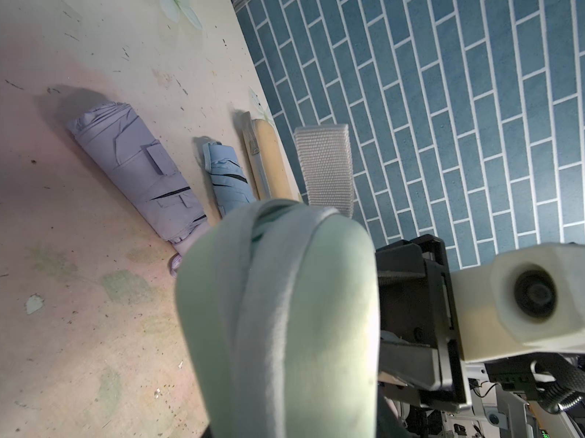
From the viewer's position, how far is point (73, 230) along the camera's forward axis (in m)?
0.218

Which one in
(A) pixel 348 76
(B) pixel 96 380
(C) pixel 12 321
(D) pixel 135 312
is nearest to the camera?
(C) pixel 12 321

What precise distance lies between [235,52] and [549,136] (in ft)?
2.170

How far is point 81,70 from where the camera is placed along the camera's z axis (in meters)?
0.261

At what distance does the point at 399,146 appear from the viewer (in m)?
0.597

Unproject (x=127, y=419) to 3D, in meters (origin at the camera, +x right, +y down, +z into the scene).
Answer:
(-0.145, 0.166, 0.213)

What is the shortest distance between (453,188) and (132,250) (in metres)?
0.644

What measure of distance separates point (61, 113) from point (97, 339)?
0.190 m

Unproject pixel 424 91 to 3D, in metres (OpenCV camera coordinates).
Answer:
(0.291, -0.261, 0.546)

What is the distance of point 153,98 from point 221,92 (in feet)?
0.503

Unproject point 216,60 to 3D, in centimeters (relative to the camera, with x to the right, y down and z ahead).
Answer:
(-13.7, -26.7, 47.0)

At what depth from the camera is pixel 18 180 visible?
7.80 inches

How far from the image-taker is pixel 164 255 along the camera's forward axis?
0.281 meters

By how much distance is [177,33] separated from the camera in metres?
0.395

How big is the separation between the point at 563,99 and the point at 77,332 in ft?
2.625

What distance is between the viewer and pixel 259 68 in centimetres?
66.8

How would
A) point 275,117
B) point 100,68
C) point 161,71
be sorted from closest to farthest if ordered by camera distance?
point 100,68, point 161,71, point 275,117

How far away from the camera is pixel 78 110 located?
0.813 ft

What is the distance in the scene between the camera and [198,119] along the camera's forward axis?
38.9cm

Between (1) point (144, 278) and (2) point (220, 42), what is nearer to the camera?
(1) point (144, 278)

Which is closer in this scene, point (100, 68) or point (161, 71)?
point (100, 68)

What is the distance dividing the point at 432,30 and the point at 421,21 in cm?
2.8

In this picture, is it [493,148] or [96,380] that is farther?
[493,148]
